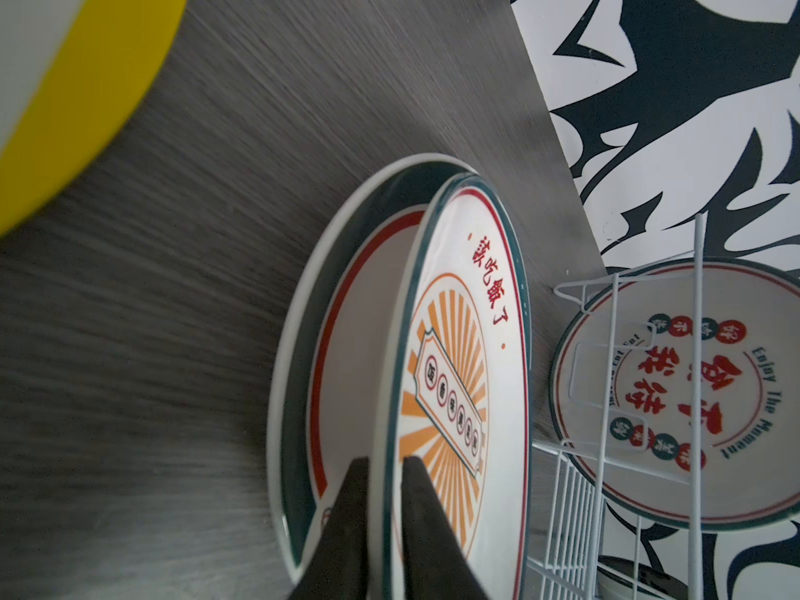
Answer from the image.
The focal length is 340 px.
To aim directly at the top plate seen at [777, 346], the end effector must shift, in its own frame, down.
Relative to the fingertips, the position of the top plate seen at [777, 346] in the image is higher.
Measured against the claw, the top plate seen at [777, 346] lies right.
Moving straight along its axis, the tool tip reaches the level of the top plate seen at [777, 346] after 5 in.
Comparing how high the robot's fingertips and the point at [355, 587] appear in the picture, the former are higher.
